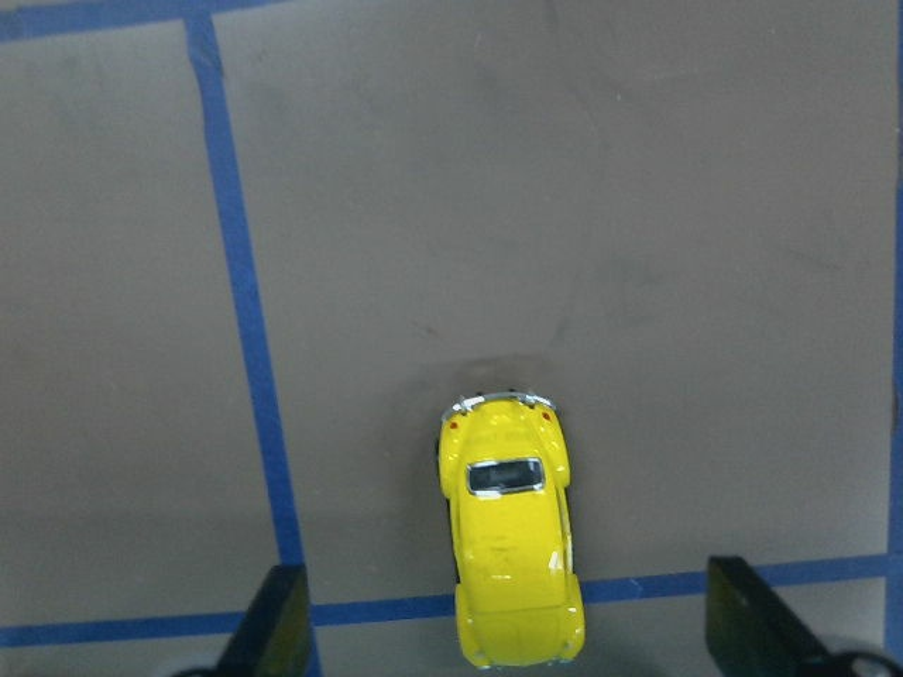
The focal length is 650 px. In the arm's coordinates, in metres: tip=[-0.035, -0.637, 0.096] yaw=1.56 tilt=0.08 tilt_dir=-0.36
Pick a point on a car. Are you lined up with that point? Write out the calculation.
Car: at (500, 450)
Going straight down, the gripper lands at: (496, 484)
Error right in the image ≈ 0.001 m
Error up in the image ≈ 0.009 m
Image right, in the arm's axes = (cos(yaw), sin(yaw)) = (cos(1.56), sin(1.56)) = (0.011, 1.000)
Image up, in the arm's axes = (-sin(yaw), cos(yaw)) = (-1.000, 0.011)
Move = error right × image right + error up × image up = 0.001 × (0.011, 1.000) + 0.009 × (-1.000, 0.011) = (-0.009, 0.001) m
Goal = tip + move = (-0.035, -0.637) + (-0.009, 0.001) = (-0.044, -0.636) m
Length of the move = √((-0.009)² + 0.001²) = 0.009 m
Lined up (within 0.02 m)? 0.009 < 0.02, so yes
